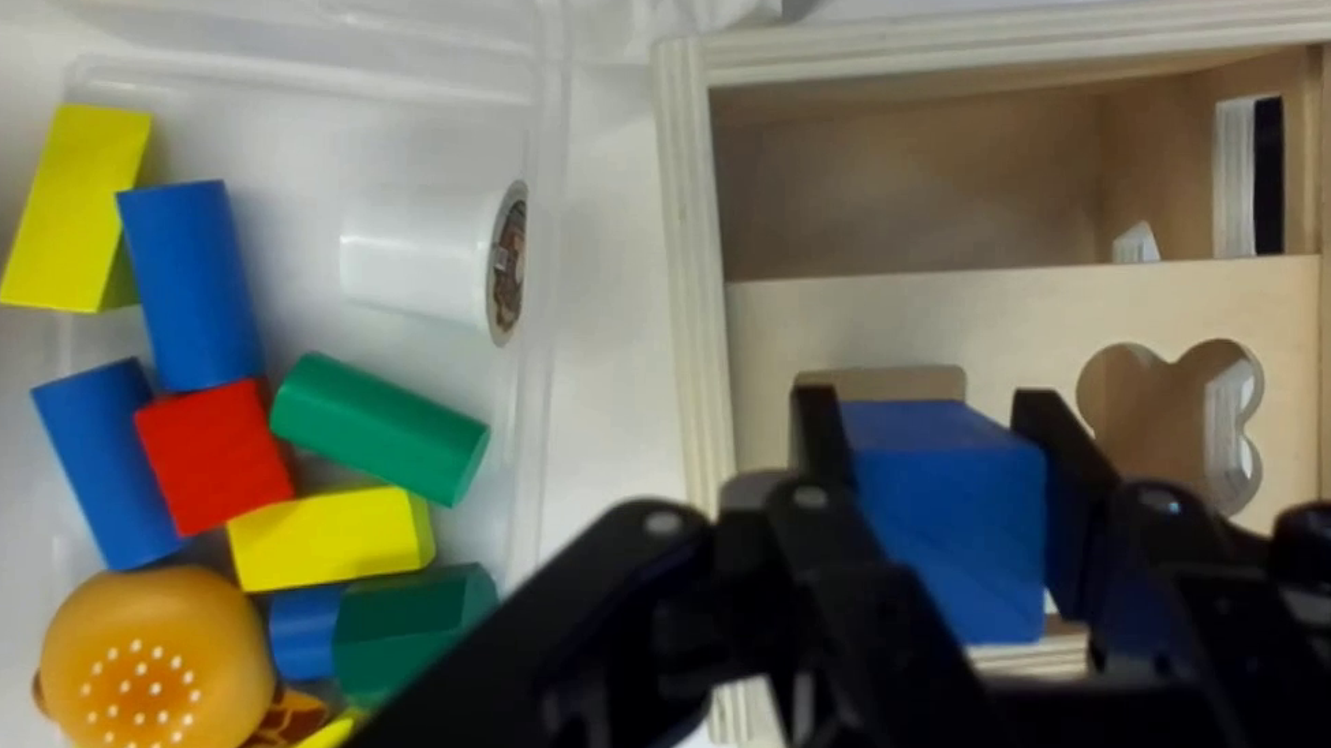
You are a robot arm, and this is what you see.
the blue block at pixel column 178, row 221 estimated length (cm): 6.0
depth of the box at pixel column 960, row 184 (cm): 32.5
